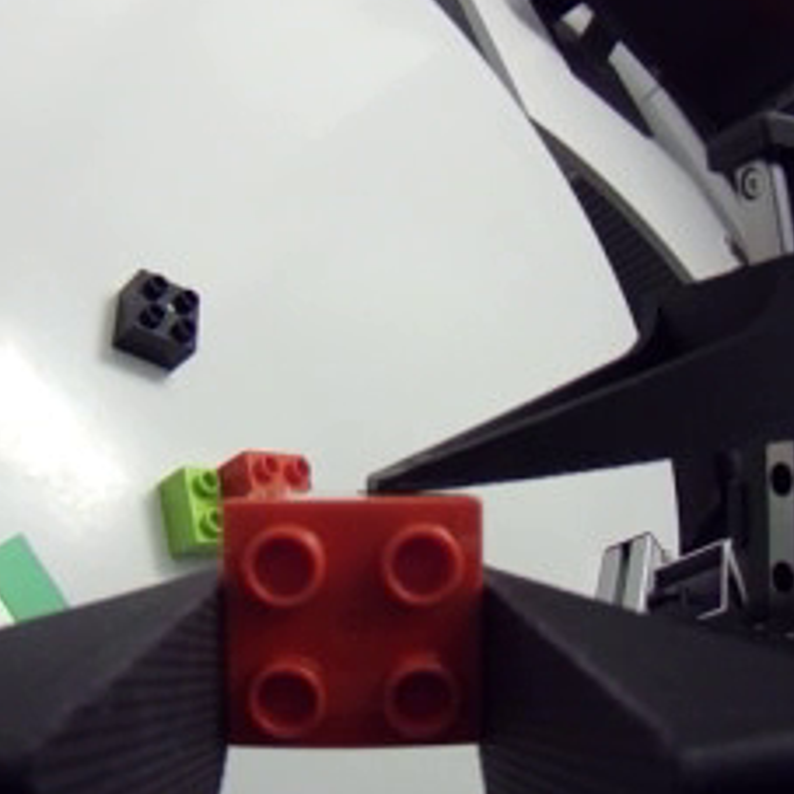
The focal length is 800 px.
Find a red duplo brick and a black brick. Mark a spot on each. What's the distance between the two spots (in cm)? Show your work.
Red duplo brick: pixel (355, 617), depth ~ 9.5 cm
Black brick: pixel (155, 320), depth ~ 32.5 cm
Gap in the image plane ~ 9.6 cm
Depth gap = 32.5 - 9.5 = 23.0 cm
Distance = sqrt(gap in the image plane**2 + depth gap**2) = sqrt(9.6**2 + 23.0**2) = 24.9 cm
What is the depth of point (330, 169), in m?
0.519
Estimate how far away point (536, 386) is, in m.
0.589
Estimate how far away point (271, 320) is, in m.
0.408
